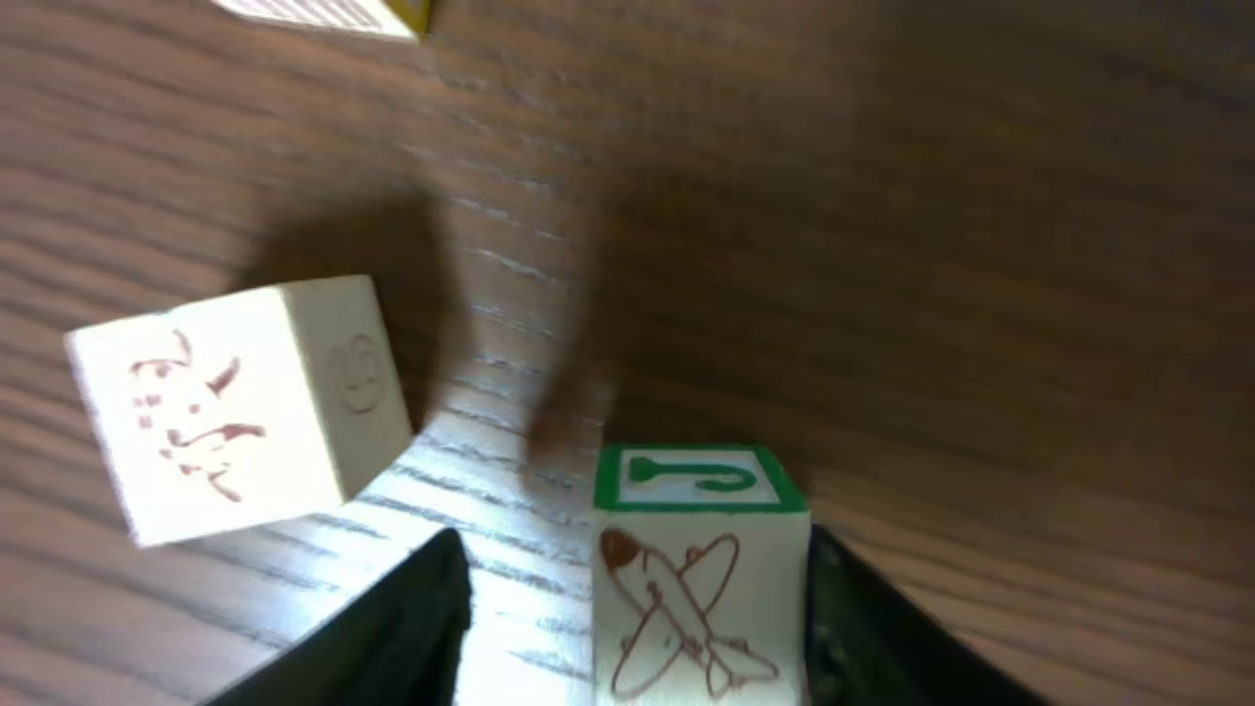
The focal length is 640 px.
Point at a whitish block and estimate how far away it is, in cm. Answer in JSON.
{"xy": [242, 389], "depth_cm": 8.1}
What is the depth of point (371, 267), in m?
0.109
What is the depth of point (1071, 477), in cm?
11.4
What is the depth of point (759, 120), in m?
0.105
